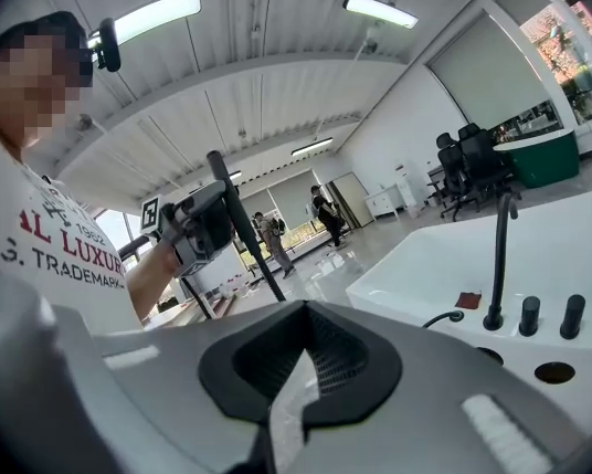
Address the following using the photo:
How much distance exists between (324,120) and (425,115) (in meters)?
2.153

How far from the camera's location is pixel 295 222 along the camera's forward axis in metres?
4.877

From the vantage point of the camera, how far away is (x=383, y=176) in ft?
12.823

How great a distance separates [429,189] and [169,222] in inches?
167.11

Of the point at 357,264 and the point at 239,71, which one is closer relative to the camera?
the point at 239,71

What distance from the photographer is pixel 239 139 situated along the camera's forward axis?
2602 millimetres

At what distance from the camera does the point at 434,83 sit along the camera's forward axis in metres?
1.589

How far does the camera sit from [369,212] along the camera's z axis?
4.787 meters

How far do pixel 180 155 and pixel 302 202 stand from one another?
334.9 centimetres

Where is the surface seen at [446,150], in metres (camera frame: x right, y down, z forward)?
(1.907, -1.054, 1.454)

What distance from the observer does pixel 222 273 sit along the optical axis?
4572 mm

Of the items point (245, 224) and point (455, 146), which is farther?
point (455, 146)

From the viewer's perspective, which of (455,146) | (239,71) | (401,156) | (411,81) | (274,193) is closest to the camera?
(239,71)

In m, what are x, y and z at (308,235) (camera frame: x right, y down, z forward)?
(0.376, -0.030, 4.925)

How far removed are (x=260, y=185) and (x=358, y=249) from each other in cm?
327.1

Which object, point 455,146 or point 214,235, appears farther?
point 455,146

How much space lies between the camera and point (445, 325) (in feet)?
1.087

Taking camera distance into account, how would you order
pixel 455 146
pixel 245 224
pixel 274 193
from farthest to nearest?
pixel 274 193 → pixel 455 146 → pixel 245 224

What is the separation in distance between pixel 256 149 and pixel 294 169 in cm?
188.8

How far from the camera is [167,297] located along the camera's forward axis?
14.361 ft

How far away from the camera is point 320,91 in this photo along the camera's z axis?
214.5cm

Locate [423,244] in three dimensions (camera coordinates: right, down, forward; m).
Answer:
(0.860, 0.071, 0.952)

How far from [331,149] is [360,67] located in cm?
298.9
